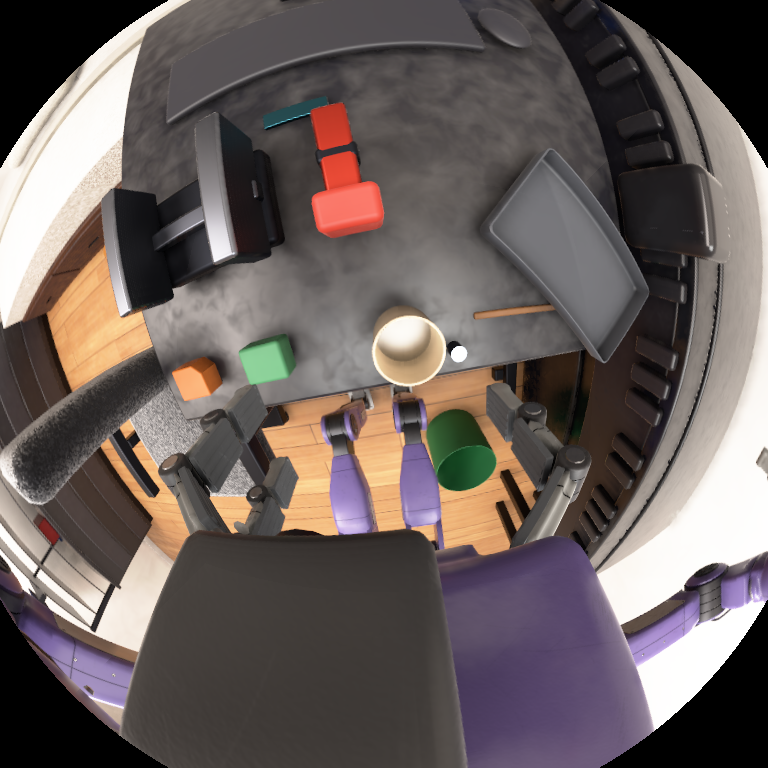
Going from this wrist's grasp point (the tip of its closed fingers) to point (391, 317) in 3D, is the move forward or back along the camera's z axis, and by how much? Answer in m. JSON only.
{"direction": "forward", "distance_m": 0.113}

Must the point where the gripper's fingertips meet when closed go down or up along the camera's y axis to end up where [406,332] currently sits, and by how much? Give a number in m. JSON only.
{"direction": "up", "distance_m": 0.085}

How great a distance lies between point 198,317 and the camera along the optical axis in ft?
1.012

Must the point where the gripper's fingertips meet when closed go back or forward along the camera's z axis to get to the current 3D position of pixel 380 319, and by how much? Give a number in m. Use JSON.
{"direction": "forward", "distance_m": 0.147}

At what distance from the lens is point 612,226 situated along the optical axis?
22.0cm

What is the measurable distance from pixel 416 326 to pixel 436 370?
76 mm

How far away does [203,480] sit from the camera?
8.6cm

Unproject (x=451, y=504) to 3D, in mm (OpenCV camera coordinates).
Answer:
(454, 810, 1620)

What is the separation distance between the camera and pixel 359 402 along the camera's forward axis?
0.973 meters

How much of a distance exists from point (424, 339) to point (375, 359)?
0.303ft

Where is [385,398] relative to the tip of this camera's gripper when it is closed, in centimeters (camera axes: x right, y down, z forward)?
(1.0, 4.8, 110.1)

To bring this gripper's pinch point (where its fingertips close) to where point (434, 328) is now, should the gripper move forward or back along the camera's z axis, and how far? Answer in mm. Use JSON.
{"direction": "forward", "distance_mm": 122}

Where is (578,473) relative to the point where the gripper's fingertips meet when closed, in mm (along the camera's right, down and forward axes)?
(75, 12, -77)

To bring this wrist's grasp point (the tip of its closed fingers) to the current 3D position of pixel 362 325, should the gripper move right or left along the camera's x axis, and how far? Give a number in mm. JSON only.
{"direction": "left", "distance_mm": 24}

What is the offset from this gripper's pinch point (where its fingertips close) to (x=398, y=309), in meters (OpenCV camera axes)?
(0.019, -0.105, 0.138)

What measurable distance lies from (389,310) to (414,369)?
76 millimetres

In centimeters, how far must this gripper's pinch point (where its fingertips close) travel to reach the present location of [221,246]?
18.9

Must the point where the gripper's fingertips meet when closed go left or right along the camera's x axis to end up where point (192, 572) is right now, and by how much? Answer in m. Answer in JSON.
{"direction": "left", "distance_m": 0.018}

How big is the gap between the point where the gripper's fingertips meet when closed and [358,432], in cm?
66.4

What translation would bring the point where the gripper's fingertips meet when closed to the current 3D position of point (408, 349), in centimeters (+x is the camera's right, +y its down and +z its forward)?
(3.4, -6.5, 18.5)
